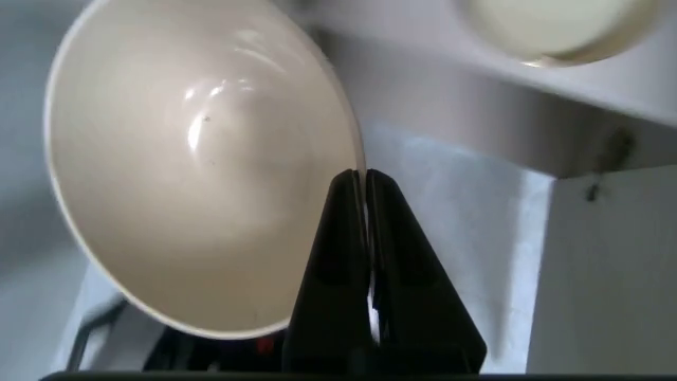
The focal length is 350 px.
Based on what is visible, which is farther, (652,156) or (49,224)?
(49,224)

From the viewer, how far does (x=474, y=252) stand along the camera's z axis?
2.257 feet

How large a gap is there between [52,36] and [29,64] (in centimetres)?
5.6

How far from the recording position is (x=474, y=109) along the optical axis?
565mm

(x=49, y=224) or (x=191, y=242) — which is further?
(x=49, y=224)

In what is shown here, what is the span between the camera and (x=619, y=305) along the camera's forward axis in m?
0.363

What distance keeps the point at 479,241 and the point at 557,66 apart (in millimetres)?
456

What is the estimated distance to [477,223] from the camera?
2.261ft

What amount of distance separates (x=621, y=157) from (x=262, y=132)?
420 mm

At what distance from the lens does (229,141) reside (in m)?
0.193

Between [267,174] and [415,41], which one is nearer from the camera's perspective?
[267,174]

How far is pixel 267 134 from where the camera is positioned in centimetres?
18.7

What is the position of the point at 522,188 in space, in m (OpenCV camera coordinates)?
(0.365, -0.002, 0.682)

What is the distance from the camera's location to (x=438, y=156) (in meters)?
0.701

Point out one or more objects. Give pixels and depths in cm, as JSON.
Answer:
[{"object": "bowl", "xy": [201, 181], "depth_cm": 19.8}]

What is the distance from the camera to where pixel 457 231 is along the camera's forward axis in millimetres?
693

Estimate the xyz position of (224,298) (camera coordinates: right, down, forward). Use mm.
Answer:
(-58, 56, 179)

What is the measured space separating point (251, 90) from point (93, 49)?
0.231 ft
